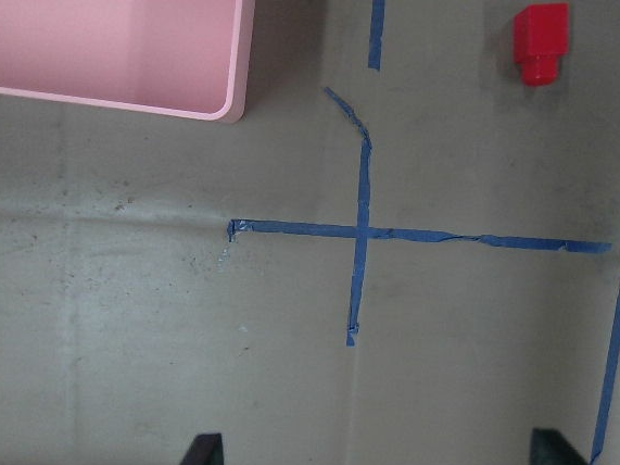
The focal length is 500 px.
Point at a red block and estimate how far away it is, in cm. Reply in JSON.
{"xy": [539, 41], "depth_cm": 38.5}
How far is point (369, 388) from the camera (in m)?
0.458
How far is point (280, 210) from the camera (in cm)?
43.2
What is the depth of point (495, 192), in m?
0.434
